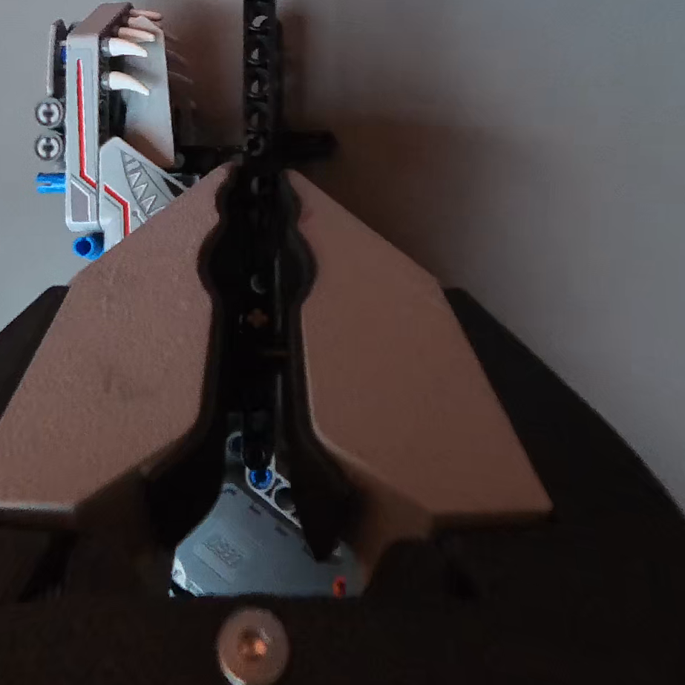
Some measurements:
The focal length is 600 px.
proximity winner the surface at 124,215 vs the surface at 212,477 ... The surface at 212,477
proximity winner the surface at 177,182 vs the surface at 645,404 ... The surface at 177,182
the surface at 10,335 distance from lens ... 3 inches
camera-to-surface at 425,435 distance ... 3 inches
